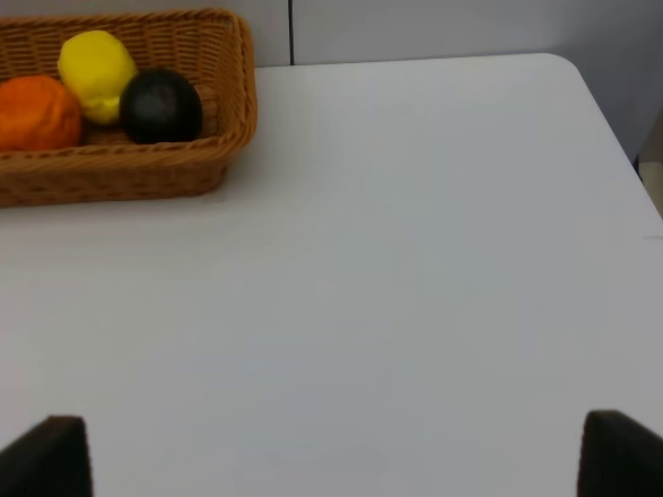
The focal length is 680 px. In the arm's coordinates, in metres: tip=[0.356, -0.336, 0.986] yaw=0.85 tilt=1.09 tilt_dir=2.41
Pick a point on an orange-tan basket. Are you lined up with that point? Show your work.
Orange-tan basket: at (183, 169)
Where the gripper would land, going straight down: below the picture
Gap right in the picture ~ -0.095 m
Gap up in the picture ~ 0.325 m
Picture right, in the arm's axes = (cos(yaw), sin(yaw)) = (cos(0.85), sin(0.85)) = (0.660, 0.751)
Picture up, in the arm's axes = (-sin(yaw), cos(yaw)) = (-0.751, 0.660)
Move = gap right * picture right + gap up * picture up = -0.095 * (0.660, 0.751) + 0.325 * (-0.751, 0.660) = (-0.307, 0.143) m
Target = tip + move = (0.356, -0.336) + (-0.307, 0.143) = (0.049, -0.193) m
Distance to move = sqrt((-0.307)**2 + 0.143**2) = 0.339 m
Lined up (within 0.02 m)? 0.339 >= 0.02, so no
